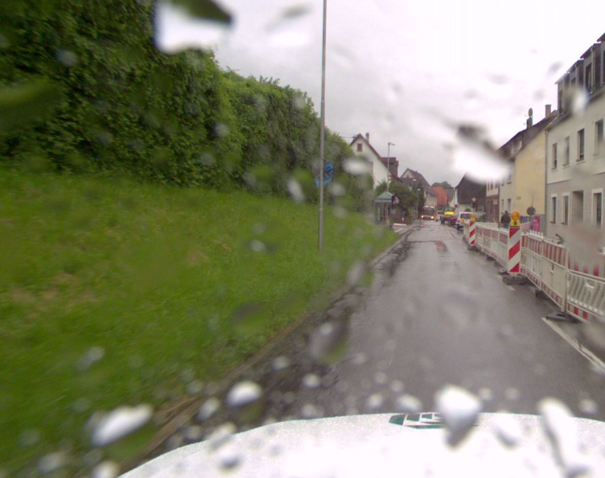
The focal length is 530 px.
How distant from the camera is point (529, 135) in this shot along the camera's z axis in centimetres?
4385

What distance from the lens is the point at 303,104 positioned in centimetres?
2355

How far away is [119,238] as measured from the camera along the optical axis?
781 cm

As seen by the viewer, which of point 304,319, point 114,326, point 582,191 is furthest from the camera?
point 582,191

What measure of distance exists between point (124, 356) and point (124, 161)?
7575mm

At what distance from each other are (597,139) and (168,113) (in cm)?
1609

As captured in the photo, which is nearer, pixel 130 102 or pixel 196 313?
pixel 196 313

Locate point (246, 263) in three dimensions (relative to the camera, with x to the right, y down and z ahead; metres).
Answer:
(-0.87, 0.41, 9.89)

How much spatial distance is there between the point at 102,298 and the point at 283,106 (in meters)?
15.0

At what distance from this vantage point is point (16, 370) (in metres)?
4.30

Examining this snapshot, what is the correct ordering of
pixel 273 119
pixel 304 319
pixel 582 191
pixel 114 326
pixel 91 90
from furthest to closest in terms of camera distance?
pixel 582 191 → pixel 273 119 → pixel 91 90 → pixel 304 319 → pixel 114 326

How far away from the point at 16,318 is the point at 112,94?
21.9 feet

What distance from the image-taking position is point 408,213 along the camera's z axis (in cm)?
6881

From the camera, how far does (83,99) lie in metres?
10.0

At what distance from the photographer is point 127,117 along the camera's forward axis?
11496 millimetres

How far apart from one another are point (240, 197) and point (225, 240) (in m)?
5.44

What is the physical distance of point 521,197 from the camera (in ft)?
143

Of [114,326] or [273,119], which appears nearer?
[114,326]

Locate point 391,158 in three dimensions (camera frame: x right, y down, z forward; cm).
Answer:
(1262, -1100, 7277)

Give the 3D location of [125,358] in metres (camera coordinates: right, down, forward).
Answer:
(-1.35, 0.94, 4.83)

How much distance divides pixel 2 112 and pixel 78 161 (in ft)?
4.96

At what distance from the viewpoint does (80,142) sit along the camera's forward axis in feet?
33.6

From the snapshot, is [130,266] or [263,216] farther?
[263,216]
